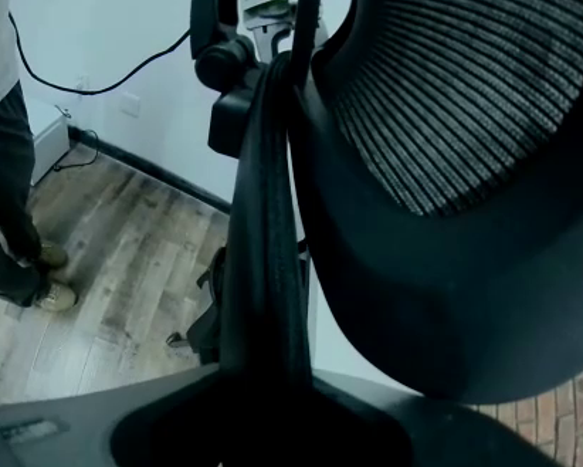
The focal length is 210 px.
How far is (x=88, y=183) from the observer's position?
836 millimetres

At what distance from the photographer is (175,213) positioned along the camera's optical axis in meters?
1.101

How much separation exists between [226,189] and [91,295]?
0.879 m

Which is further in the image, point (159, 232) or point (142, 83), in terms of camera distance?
point (159, 232)

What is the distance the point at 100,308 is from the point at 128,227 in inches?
16.57

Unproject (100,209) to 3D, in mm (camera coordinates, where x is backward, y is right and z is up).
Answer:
(-833, -950, 144)

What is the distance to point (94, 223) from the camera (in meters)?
0.788

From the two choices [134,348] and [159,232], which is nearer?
[134,348]

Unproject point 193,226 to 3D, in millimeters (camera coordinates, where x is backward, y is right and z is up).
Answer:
(-1140, -554, 47)

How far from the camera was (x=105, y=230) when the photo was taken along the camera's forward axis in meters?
0.815

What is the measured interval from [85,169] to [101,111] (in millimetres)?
330

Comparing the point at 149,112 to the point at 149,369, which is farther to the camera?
the point at 149,112

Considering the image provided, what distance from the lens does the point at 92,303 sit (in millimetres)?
652

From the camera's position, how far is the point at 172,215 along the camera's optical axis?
42.78 inches

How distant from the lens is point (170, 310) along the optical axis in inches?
33.94

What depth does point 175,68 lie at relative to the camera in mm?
682

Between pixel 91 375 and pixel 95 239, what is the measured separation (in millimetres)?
612

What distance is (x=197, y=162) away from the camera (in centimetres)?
104.7

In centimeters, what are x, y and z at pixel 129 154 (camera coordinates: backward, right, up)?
(-97.6, -88.5, 46.8)

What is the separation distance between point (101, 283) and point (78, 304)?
0.137 metres

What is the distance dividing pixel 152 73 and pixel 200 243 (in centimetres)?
86.4
